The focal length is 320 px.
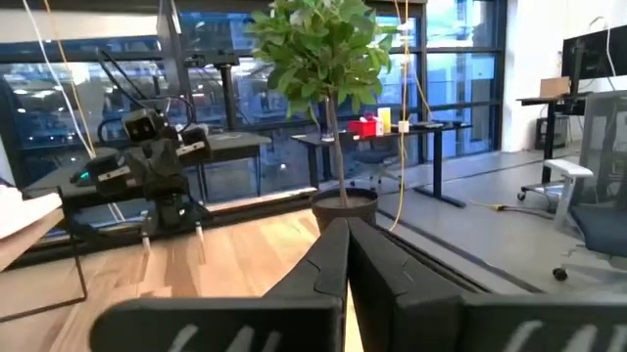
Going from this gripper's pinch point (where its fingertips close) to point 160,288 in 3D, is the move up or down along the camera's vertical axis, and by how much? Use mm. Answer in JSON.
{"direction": "down", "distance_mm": 161}

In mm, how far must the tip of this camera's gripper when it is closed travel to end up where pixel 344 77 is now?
421

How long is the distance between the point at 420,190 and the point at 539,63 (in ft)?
9.32

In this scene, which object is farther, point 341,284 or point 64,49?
point 64,49

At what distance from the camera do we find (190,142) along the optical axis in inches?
22.40

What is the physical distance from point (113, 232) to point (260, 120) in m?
3.25

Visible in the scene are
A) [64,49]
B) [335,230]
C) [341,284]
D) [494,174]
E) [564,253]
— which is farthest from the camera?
[494,174]

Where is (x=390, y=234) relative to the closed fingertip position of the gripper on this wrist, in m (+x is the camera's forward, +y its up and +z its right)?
(0.498, -0.090, 0.122)

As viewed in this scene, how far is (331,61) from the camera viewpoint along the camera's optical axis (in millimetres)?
456

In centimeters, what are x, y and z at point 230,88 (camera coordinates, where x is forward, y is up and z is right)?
(158.2, 44.2, -44.6)

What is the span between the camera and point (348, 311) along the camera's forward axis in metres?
0.42

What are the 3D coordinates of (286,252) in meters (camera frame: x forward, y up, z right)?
(0.606, -0.144, -0.064)

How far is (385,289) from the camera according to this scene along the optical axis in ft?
0.21

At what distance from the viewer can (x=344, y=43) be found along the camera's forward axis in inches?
17.48

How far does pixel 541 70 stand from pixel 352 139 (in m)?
3.82

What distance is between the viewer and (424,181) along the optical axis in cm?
413.2

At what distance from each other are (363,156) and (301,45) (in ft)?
11.37

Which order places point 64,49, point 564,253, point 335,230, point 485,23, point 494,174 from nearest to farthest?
point 335,230 < point 564,253 < point 64,49 < point 494,174 < point 485,23

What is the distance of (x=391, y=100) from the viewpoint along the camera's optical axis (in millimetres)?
4413

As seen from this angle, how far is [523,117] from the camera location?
203.19 inches

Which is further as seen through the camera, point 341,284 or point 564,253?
point 564,253

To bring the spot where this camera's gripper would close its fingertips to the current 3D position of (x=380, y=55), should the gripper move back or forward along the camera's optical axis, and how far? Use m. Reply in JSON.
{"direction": "forward", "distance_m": 0.383}

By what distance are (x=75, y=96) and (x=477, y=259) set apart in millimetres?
3963

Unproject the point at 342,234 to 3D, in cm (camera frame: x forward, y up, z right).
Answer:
(9.0, -1.6, 0.6)

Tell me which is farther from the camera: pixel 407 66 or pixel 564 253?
pixel 407 66

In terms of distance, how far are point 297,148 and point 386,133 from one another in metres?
1.50

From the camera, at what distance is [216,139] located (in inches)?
52.98
